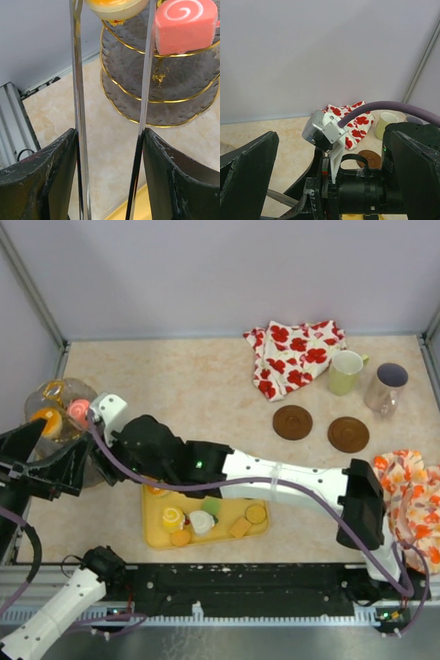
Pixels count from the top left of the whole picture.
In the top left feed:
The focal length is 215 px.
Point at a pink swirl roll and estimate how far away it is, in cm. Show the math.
Position in the image: (185, 24)
Opposite edges: (152, 31), (217, 14)
Size in pixels = sqrt((217 - 152)^2 + (31 - 14)^2) = 67 px
Real size: about 5.9 cm
Distance = focal length * real size / size in pixels = 215 * 5.9 / 67 = 18.9 cm
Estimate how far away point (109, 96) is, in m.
0.429
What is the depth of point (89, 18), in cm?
47.6
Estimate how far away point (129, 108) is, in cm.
42.7
